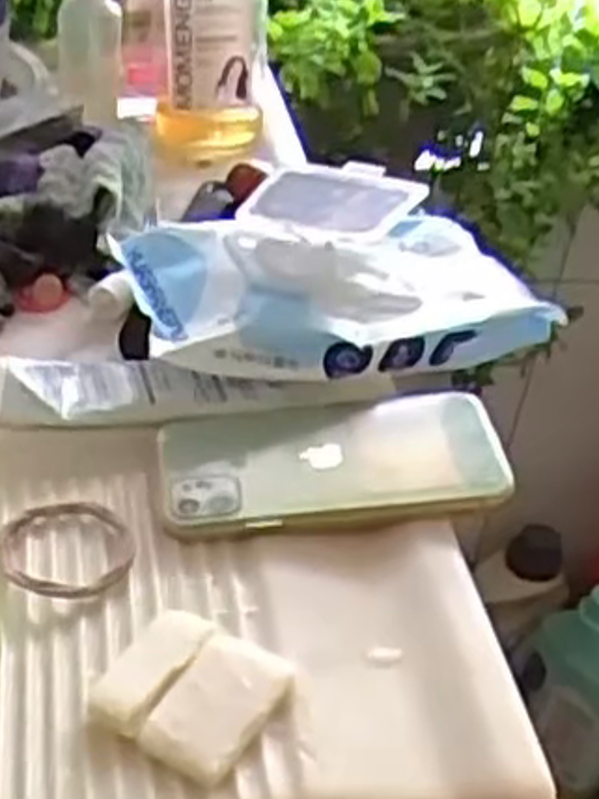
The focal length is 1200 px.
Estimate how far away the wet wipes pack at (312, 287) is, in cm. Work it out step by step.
Endpoints: (147, 342), (565, 313)
True size ≈ 21.0 cm
Size in pixels = √((565 − 147)² + (342 − 313)²) = 419 px
Distance from the camera = focal length × true size / size in pixels = 1200 × 21.0 / 419 = 60.1 cm
